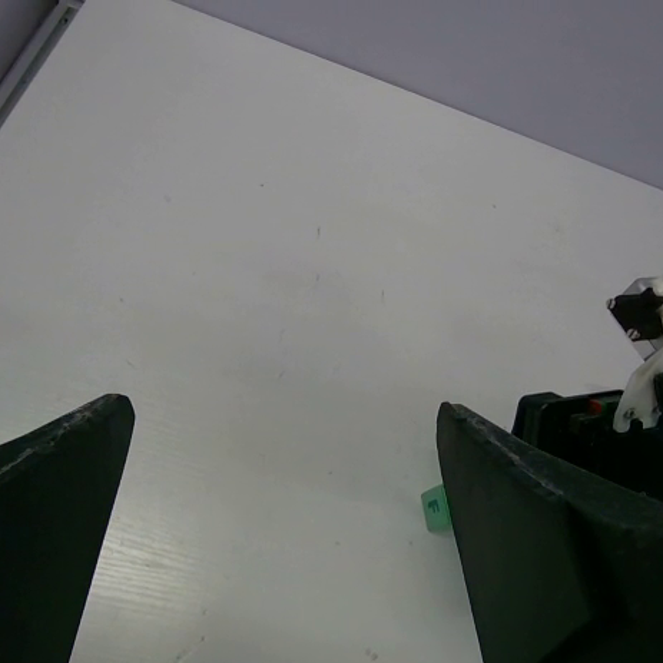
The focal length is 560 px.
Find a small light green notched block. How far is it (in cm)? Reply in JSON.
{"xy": [436, 507], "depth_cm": 42.8}
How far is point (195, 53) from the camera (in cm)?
60.6
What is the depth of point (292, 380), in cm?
46.0
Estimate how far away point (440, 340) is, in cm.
52.2
